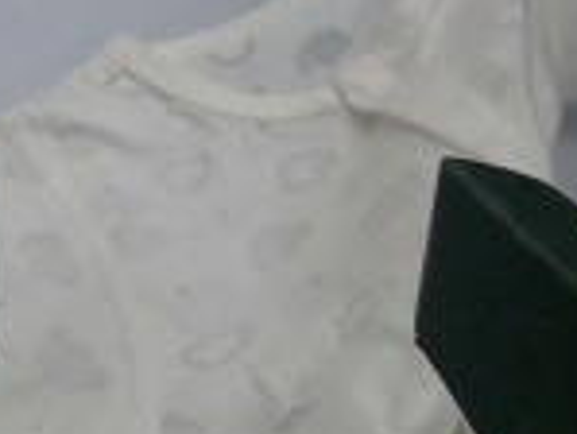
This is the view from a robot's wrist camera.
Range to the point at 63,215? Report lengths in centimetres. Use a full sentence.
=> Seen from the camera, the point at 63,215 lies at a depth of 24.8 centimetres.
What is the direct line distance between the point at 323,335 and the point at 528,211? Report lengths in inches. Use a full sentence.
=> The distance of the point at 323,335 from the point at 528,211 is about 5.9 inches.
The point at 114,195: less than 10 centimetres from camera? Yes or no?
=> No
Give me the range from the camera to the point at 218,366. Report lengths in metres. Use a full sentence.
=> The camera is separated from the point at 218,366 by 0.231 metres.
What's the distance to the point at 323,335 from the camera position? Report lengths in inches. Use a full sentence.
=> The camera is separated from the point at 323,335 by 9.8 inches.
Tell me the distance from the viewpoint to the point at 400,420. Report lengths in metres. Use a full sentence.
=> Relative to the camera, the point at 400,420 sits at a depth of 0.236 metres.
